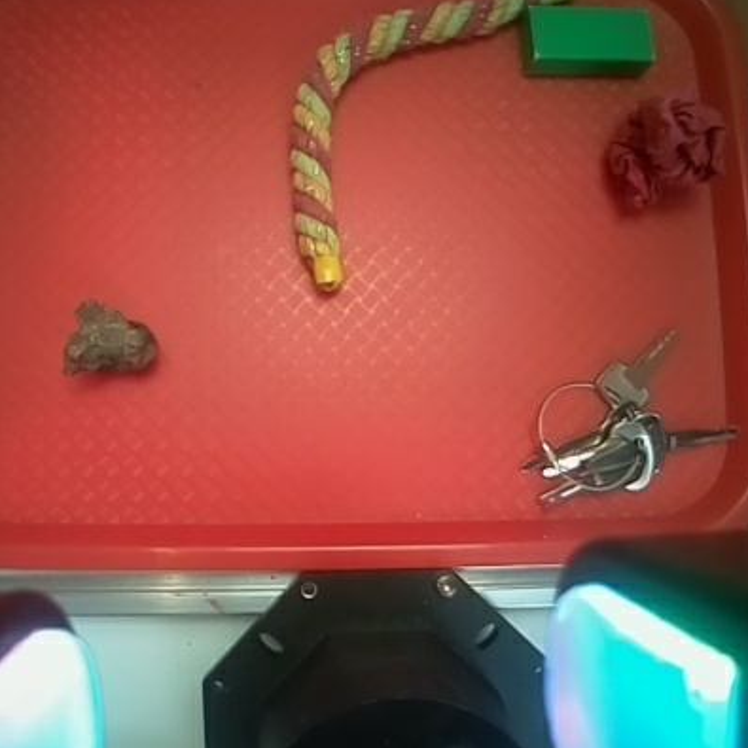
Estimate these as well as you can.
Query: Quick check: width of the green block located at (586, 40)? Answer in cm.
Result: 3.3 centimetres.
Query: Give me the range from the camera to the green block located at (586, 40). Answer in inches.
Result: 11.4 inches.
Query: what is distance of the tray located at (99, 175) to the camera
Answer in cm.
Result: 29.0 centimetres.
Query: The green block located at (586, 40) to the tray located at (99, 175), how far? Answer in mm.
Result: 241 millimetres.
